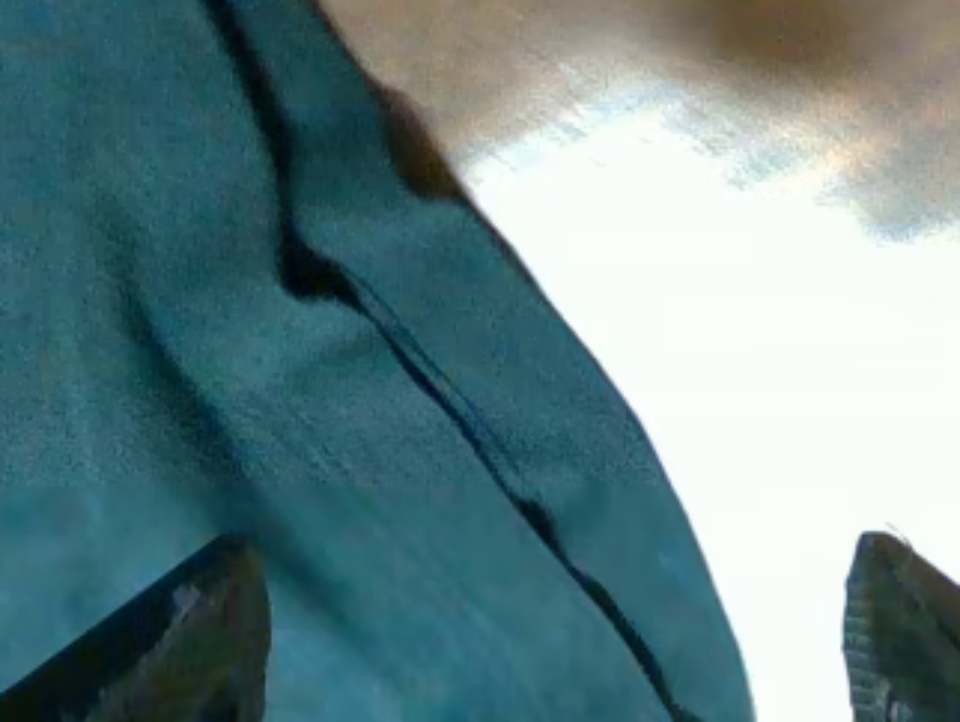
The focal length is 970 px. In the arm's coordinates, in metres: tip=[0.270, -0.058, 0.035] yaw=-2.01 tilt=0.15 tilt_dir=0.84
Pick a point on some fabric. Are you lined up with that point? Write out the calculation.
Fabric: pixel (58, 323)
Going straight down, the gripper lands at: (602, 375)
Gap right in the picture ≈ -0.086 m
Gap up in the picture ≈ 0.002 m
Picture right, in the arm's axes = (cos(yaw), sin(yaw)) = (cos(-2.01), sin(-2.01)) = (-0.425, -0.905)
Picture up, in the arm's axes = (-sin(yaw), cos(yaw)) = (0.905, -0.425)
Move = gap right × picture right + gap up × picture up = -0.086 × (-0.425, -0.905) + 0.002 × (0.905, -0.425) = (0.038, 0.077) m
New position = tip + move = (0.270, -0.058) + (0.038, 0.077) = (0.308, 0.019) m
Length of the move = √(0.038² + 0.077²) = 0.086 m
Lined up (within 0.02 m)? 0.086 ≥ 0.02, so no
